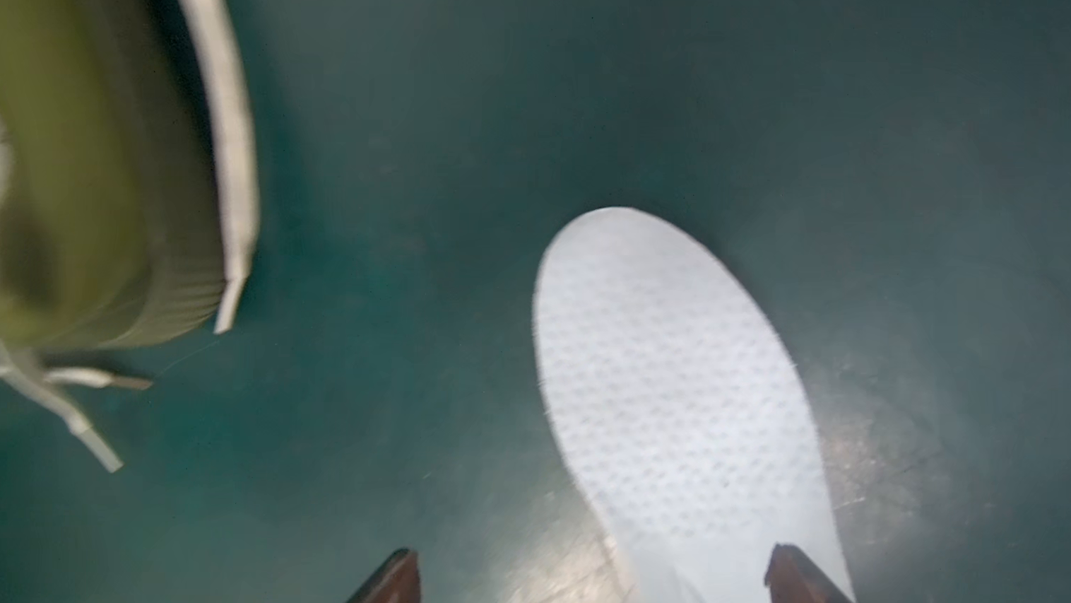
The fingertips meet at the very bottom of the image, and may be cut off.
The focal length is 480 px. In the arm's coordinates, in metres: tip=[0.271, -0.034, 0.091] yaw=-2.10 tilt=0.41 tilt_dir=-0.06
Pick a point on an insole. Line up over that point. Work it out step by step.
Insole: at (668, 380)
Spot straight below the gripper: (621, 438)
Error right in the image ≈ 0.016 m
Error up in the image ≈ 0.021 m
Image right, in the arm's axes = (cos(yaw), sin(yaw)) = (cos(-2.10), sin(-2.10)) = (-0.505, -0.863)
Image up, in the arm's axes = (-sin(yaw), cos(yaw)) = (0.863, -0.505)
Move = error right × image right + error up × image up = 0.016 × (-0.505, -0.863) + 0.021 × (0.863, -0.505) = (0.010, -0.024) m
Target = tip + move = (0.271, -0.034) + (0.010, -0.024) = (0.281, -0.058) m
Distance to move = √(0.010² + (-0.024)²) = 0.026 m
Lined up before the move (within 0.02 m)? 0.026 ≥ 0.02, so no
